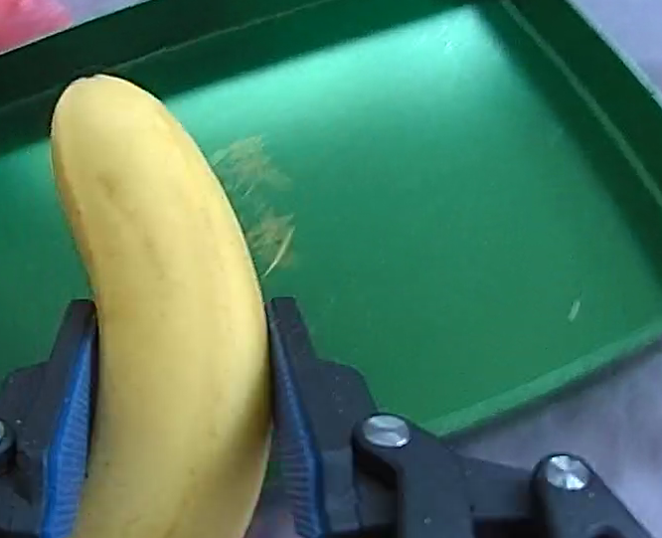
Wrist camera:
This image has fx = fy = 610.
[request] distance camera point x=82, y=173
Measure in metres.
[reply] 0.11 m from the camera.
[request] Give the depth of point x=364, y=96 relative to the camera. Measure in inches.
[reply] Close to 10 in.
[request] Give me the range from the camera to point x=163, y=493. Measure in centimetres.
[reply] 9 cm from the camera.
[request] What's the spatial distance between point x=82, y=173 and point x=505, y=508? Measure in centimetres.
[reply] The distance is about 9 cm.
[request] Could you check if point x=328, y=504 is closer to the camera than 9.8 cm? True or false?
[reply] true
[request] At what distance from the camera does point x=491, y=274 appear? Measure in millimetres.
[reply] Depth: 210 mm.
